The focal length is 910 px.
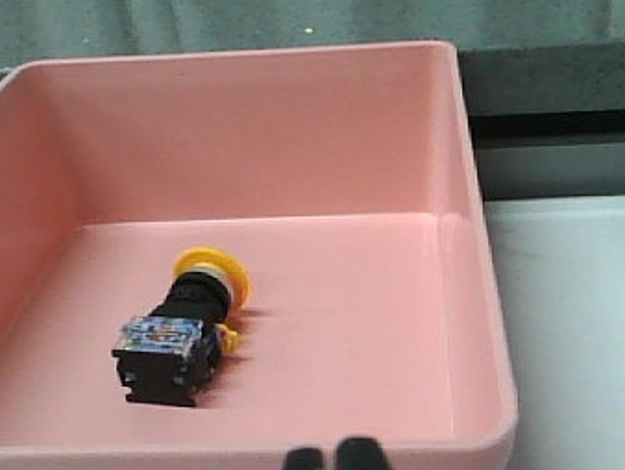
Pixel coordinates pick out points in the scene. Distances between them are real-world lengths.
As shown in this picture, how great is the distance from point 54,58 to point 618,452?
0.374 meters

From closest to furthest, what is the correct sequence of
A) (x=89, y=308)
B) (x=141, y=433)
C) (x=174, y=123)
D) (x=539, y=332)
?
(x=141, y=433) < (x=539, y=332) < (x=89, y=308) < (x=174, y=123)

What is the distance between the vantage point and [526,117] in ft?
1.736

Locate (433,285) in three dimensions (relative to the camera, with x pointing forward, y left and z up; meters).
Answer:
(0.463, -0.062, -0.026)

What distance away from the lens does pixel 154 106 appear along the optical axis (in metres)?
0.513

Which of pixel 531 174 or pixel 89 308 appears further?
pixel 531 174

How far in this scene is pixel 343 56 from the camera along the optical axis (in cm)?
49.2

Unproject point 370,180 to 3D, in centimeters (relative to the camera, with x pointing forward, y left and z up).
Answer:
(52.4, -3.4, 3.1)

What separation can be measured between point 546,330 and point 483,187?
0.143 m

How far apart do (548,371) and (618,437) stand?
0.048 m

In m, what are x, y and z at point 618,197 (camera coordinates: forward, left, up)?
(0.537, -0.181, 0.022)

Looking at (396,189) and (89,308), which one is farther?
(396,189)

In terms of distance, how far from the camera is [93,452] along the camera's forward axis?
0.227m

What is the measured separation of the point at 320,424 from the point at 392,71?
207 mm

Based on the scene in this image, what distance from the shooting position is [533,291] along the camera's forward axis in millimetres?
456

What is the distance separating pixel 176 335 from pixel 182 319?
0.011 meters

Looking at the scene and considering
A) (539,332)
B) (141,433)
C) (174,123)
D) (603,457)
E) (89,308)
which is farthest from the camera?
(174,123)

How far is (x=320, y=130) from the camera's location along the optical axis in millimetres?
512

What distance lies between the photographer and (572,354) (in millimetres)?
410

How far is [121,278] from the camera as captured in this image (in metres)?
0.493

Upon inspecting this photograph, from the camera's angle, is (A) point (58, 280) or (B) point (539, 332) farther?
(A) point (58, 280)

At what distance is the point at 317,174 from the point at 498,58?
0.391 feet

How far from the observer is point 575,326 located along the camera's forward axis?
42.8 centimetres
